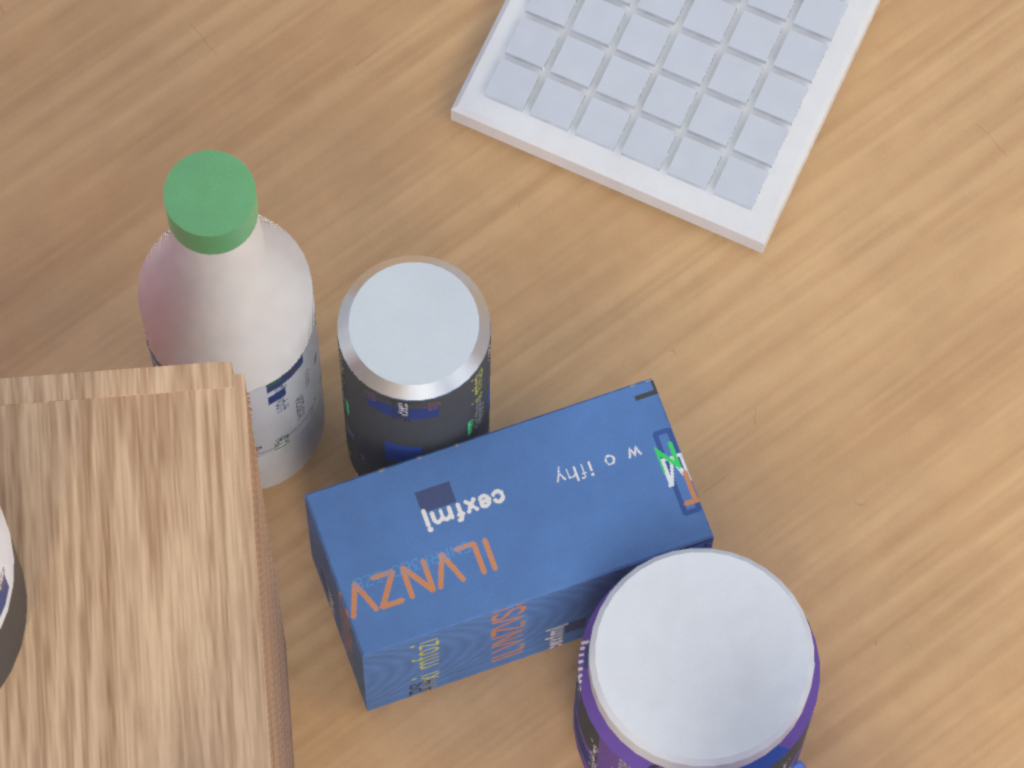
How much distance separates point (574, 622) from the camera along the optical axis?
1559 mm

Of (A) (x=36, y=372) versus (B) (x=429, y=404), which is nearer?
(B) (x=429, y=404)

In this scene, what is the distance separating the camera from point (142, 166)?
5.386 ft

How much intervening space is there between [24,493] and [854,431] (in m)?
0.433

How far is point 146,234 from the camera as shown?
5.357 ft

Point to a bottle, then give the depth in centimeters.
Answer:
(237, 305), 144.3 centimeters

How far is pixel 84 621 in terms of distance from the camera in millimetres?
1262

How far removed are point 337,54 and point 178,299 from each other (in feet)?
0.774

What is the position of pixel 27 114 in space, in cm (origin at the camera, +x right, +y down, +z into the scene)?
(-18.6, -10.3, 164.8)

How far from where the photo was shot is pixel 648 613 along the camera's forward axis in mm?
1485

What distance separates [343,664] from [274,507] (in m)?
0.066

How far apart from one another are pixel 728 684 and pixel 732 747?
0.022 m

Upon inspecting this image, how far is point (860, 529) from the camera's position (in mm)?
1599

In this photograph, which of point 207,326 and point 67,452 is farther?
point 207,326

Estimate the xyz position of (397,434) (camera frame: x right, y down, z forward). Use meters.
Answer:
(-0.040, 0.018, 1.515)

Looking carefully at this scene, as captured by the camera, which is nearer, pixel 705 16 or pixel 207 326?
pixel 207 326

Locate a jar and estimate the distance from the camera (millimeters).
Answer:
[696,668], 1479 millimeters

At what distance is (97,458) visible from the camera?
127.8cm

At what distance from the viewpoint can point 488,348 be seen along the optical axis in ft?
4.871
